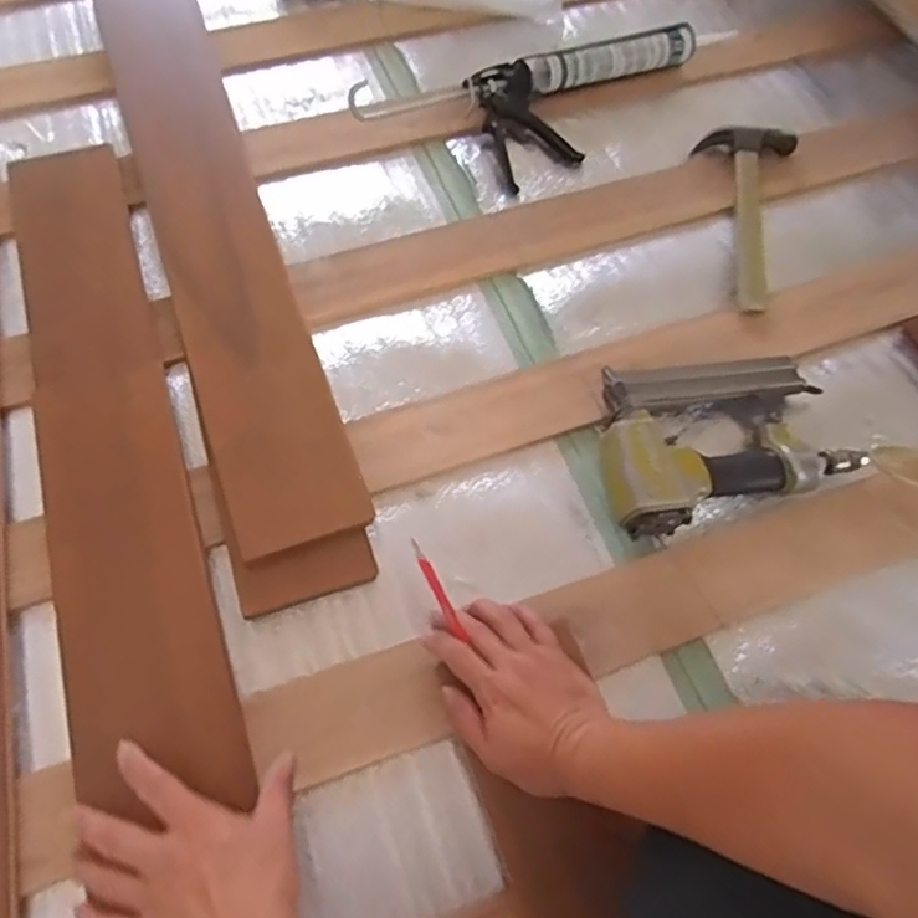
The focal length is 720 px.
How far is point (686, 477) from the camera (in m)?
0.69
